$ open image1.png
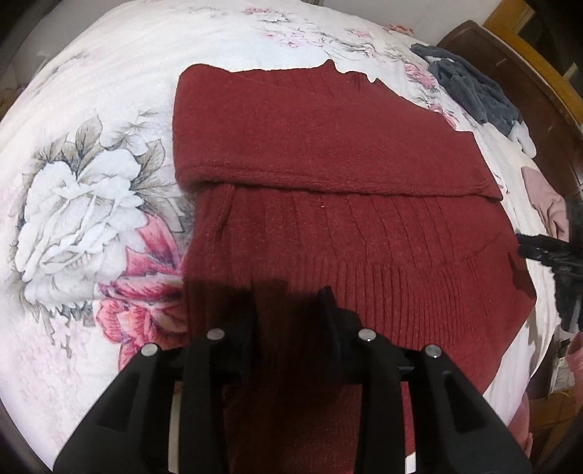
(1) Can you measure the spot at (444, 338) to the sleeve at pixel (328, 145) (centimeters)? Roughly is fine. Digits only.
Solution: 19
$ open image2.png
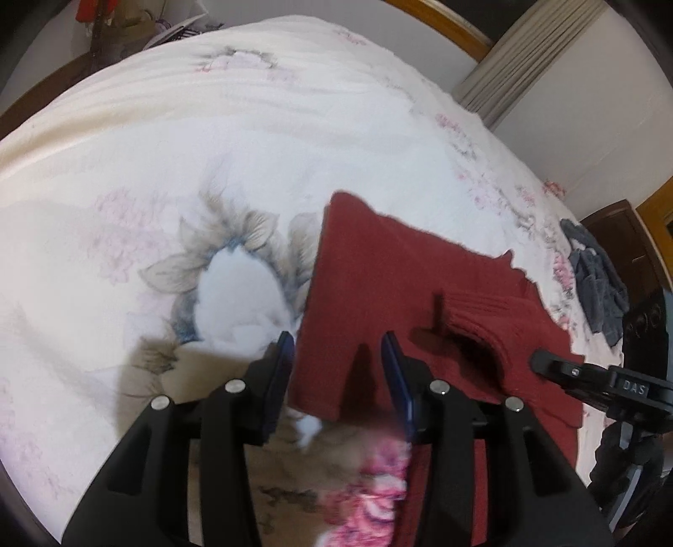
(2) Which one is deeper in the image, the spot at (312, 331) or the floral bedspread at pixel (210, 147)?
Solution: floral bedspread at pixel (210, 147)
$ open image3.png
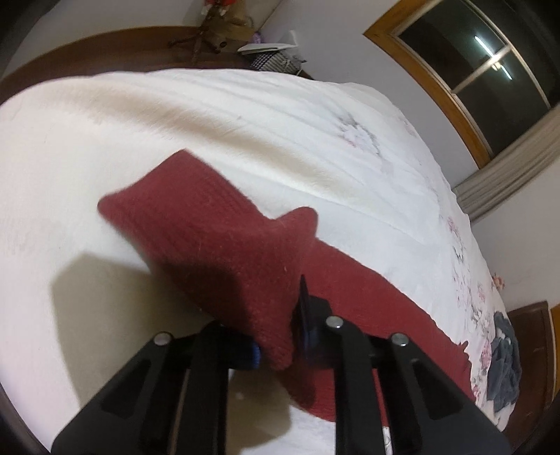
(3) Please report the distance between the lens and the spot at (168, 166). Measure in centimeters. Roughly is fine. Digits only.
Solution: 13
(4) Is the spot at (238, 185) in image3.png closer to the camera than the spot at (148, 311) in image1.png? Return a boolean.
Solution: false
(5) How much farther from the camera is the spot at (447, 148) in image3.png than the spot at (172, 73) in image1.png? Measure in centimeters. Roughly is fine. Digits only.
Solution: 100
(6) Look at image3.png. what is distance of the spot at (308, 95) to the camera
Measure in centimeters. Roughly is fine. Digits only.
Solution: 39
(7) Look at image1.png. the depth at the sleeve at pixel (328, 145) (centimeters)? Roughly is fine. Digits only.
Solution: 18
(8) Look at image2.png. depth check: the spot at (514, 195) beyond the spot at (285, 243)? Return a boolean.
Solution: true
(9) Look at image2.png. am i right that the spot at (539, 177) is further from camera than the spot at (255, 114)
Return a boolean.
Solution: true
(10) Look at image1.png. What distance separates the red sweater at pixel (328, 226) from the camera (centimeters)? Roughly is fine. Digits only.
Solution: 14
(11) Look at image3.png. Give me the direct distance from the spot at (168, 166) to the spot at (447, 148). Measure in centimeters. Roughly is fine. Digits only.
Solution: 182
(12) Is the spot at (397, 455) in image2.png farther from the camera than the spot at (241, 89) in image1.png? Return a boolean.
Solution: false
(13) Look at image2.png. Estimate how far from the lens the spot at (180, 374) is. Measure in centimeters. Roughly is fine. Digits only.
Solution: 10
